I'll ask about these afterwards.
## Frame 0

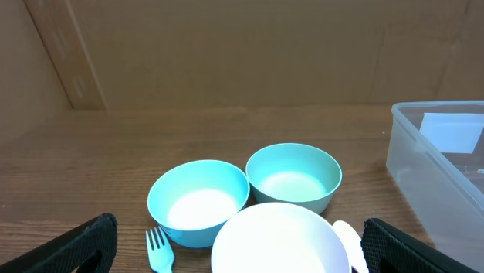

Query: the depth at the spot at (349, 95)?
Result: 58.5 cm
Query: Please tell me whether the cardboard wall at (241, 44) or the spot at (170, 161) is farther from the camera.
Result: the cardboard wall at (241, 44)
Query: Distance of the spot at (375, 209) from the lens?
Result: 31.5 cm
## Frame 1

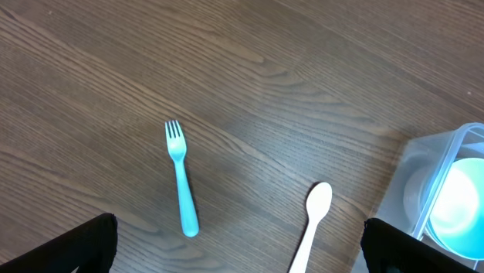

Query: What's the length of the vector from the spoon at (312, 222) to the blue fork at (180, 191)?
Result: 18.4 cm
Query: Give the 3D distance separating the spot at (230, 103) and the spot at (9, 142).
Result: 30.9 cm
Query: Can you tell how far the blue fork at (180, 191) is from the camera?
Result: 33.6 cm
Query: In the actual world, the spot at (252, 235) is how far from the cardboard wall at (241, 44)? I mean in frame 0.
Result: 41.7 cm
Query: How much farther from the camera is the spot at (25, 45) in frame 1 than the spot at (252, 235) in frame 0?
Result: 9.1 cm
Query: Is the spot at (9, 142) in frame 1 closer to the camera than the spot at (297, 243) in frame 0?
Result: nope
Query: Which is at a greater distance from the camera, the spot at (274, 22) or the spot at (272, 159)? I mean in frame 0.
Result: the spot at (274, 22)
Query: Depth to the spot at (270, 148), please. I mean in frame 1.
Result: 35.8 cm
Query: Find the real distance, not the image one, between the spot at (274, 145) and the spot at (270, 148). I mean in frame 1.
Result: 0.7 cm
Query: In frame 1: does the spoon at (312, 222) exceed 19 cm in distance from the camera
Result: yep
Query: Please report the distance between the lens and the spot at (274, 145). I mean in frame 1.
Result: 35.8 cm
